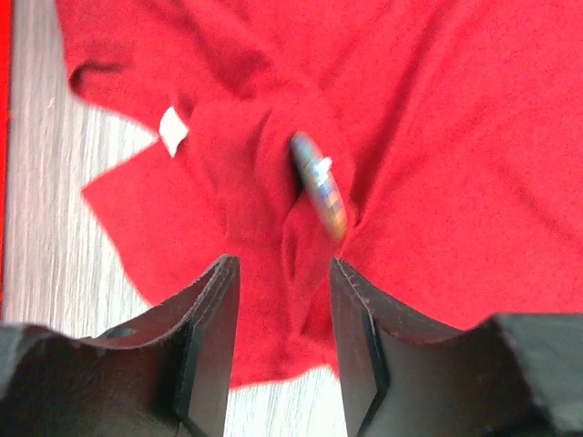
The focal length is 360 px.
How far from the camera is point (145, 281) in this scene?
26.7 cm

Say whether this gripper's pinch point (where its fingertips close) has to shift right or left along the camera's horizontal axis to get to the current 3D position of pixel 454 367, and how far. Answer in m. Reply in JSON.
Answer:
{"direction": "right", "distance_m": 0.024}

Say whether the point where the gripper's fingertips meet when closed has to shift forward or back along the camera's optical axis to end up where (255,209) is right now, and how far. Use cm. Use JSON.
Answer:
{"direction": "forward", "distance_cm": 9.4}

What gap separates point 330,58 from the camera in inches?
8.81

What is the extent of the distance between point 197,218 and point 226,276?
146 millimetres

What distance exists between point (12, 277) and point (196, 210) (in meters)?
0.179

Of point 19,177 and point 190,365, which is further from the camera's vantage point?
point 19,177

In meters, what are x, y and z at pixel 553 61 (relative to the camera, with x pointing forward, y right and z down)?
(0.201, 0.148, -0.090)

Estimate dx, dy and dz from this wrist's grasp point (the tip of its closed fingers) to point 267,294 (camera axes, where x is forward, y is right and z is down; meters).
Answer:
(0.100, -0.014, 0.033)

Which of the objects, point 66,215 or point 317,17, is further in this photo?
point 66,215

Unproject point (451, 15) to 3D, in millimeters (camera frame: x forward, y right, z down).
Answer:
(205, 92, -119)

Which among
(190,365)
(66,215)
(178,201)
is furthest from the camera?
(66,215)

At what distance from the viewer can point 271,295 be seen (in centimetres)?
24.9

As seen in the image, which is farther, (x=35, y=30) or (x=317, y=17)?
(x=35, y=30)

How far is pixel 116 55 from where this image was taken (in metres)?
0.248

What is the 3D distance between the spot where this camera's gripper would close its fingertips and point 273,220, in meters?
0.095

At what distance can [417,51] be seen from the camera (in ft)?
0.699

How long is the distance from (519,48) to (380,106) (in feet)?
0.273

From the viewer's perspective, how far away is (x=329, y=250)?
22.4 cm

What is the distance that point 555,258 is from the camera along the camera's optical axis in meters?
0.211

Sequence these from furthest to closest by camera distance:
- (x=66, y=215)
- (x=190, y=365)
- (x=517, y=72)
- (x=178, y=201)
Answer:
1. (x=66, y=215)
2. (x=178, y=201)
3. (x=517, y=72)
4. (x=190, y=365)

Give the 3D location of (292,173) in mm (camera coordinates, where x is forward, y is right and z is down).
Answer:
(229, 0, -30)

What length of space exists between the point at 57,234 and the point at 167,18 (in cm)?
18.4

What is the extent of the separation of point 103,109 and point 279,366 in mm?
226

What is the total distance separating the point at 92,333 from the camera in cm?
28.6

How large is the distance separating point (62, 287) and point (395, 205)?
0.874 ft

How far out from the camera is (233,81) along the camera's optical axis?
237 millimetres
